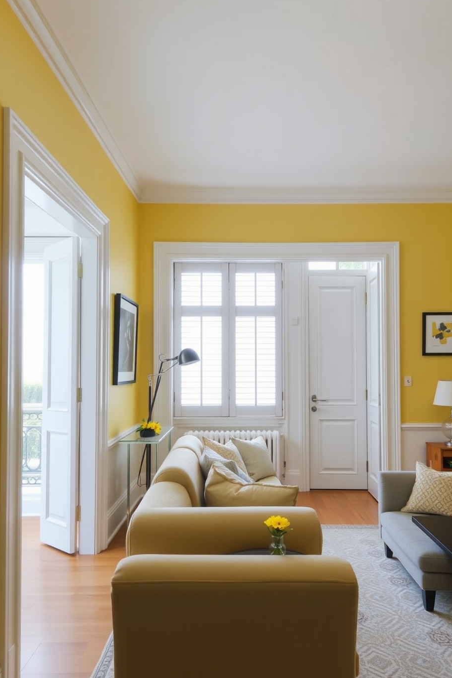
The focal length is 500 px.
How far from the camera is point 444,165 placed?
4.46 m

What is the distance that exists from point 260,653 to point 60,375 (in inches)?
108

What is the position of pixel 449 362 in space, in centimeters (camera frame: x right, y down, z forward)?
(221, 24, 494)

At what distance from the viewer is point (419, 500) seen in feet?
11.1

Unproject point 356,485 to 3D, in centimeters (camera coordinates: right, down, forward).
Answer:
(147, 165, 562)

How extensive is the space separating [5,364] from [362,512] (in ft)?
12.3

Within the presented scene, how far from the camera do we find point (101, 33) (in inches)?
103

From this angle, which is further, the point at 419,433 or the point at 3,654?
the point at 419,433

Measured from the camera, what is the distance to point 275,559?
1.64m

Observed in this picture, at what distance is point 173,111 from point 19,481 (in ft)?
8.46

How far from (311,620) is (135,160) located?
3859mm

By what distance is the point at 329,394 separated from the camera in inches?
223

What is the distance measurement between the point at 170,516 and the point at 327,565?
2.38 ft

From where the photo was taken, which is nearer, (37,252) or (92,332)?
(92,332)

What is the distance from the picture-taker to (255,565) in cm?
160

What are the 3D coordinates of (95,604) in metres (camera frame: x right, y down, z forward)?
(-0.77, 1.57, 2.97)

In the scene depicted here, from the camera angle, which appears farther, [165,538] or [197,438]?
[197,438]

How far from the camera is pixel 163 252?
16.8ft

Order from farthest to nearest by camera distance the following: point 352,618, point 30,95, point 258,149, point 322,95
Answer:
point 258,149 → point 322,95 → point 30,95 → point 352,618

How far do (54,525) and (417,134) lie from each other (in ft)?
13.4

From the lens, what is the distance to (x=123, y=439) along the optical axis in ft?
13.6

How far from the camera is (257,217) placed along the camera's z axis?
5112 mm

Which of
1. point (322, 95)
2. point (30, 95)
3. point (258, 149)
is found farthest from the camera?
point (258, 149)
